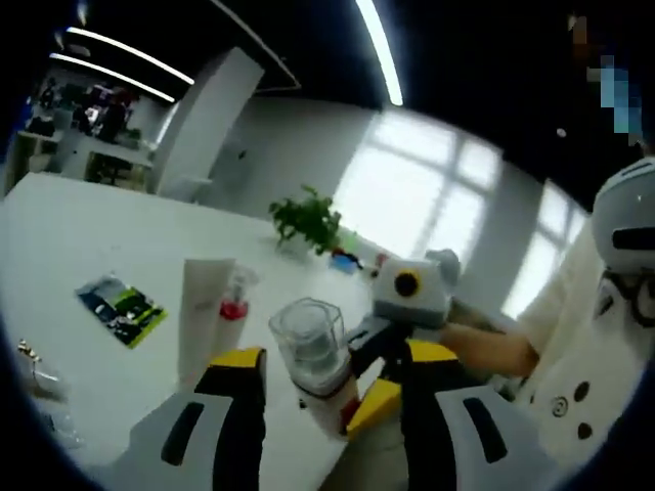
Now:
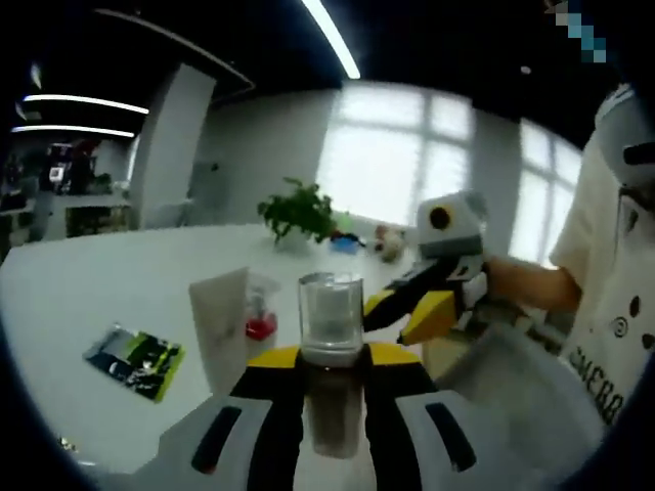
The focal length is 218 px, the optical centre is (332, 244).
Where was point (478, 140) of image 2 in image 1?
[499, 192]
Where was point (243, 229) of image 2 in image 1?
[251, 222]
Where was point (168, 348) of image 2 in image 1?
[152, 307]
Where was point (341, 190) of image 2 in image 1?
[354, 209]
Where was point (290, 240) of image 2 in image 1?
[292, 245]
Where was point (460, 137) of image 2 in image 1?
[482, 185]
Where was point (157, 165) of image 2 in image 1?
[187, 137]
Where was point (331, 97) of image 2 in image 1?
[368, 117]
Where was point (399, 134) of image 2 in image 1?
[425, 168]
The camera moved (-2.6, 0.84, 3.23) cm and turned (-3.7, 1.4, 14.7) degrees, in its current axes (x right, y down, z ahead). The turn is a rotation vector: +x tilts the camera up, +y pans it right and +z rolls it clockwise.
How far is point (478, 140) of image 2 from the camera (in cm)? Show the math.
In image 1: (499, 192)
Lens distortion: too large to triangulate
Depth ≈ 185.8 cm
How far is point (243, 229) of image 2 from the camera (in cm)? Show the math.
In image 1: (251, 222)
Lens distortion: small
Corrected for the turn = (251, 222) rotated by (3.7, -1.4, -14.7) degrees = (240, 230)
Disparity in x = 240 - 243 = -3 px, too small to triangulate
Depth ≈ 129.5 cm
